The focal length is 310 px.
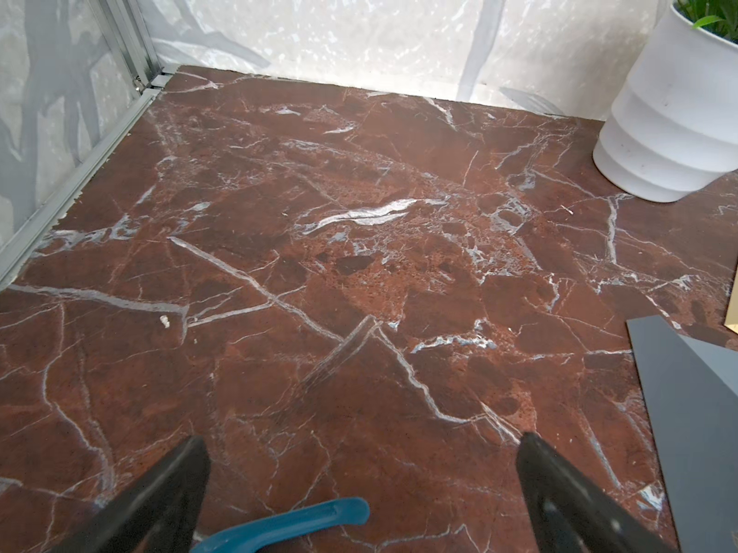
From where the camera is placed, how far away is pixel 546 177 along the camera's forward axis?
303 millimetres

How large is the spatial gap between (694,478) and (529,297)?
0.12 m

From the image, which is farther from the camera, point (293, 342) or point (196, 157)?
point (196, 157)

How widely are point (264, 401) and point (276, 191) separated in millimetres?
156

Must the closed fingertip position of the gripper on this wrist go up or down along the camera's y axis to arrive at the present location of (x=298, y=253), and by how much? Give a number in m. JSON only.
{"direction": "up", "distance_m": 0.065}

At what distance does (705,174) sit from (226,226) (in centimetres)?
38.9

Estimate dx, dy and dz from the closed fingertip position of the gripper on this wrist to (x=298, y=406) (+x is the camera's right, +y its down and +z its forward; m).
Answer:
(-0.036, 0.015, 0.070)

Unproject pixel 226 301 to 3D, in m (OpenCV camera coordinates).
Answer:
(-0.090, 0.015, 0.193)

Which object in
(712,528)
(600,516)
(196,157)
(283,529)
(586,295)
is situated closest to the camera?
(600,516)

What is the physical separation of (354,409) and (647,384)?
0.601 ft

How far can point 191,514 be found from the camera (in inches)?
3.43

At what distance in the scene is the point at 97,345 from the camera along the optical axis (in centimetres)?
17.0

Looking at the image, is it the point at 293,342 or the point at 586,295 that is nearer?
the point at 293,342

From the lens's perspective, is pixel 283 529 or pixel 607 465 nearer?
pixel 283 529

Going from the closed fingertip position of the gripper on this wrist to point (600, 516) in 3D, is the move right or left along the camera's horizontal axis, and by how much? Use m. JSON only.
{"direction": "right", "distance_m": 0.049}

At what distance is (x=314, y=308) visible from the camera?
19.8 centimetres

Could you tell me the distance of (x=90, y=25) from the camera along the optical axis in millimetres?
305

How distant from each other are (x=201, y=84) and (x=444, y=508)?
402 mm

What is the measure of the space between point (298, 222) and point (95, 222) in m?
0.14

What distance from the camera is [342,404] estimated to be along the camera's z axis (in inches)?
6.66

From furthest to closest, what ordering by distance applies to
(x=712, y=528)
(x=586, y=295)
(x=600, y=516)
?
(x=586, y=295) → (x=712, y=528) → (x=600, y=516)

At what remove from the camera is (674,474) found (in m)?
0.17

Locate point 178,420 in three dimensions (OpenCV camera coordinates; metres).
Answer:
(-0.096, 0.068, 0.155)

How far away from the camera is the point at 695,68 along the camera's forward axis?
0.22 m

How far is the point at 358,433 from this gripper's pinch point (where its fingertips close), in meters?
0.07

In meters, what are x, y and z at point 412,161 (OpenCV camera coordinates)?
(0.041, -0.102, 0.294)

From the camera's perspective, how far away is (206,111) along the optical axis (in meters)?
0.30
